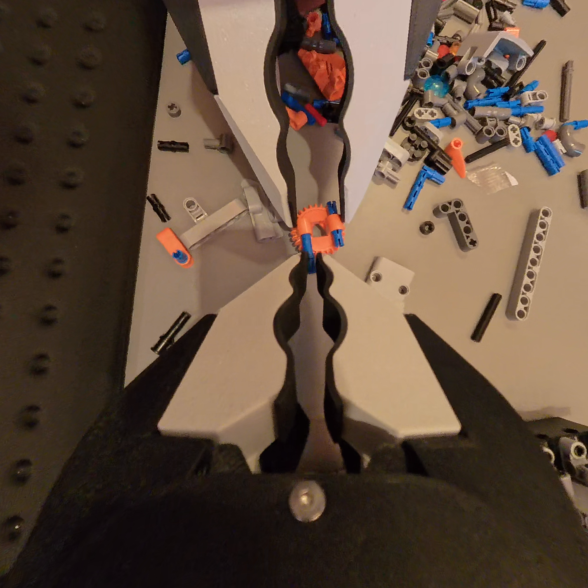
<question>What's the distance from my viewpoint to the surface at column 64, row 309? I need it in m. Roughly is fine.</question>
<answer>about 0.15 m</answer>
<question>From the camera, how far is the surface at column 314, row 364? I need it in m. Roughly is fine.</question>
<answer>about 0.17 m</answer>
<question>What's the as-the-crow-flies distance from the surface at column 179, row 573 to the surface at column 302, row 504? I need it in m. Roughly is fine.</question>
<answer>about 0.02 m</answer>
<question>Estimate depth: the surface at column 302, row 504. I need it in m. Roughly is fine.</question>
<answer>about 0.05 m</answer>
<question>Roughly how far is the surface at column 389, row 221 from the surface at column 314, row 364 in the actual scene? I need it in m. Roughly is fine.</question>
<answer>about 0.09 m</answer>
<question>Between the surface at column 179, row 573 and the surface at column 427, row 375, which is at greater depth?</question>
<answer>the surface at column 427, row 375</answer>
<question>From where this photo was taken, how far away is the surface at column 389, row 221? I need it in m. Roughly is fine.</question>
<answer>about 0.18 m</answer>
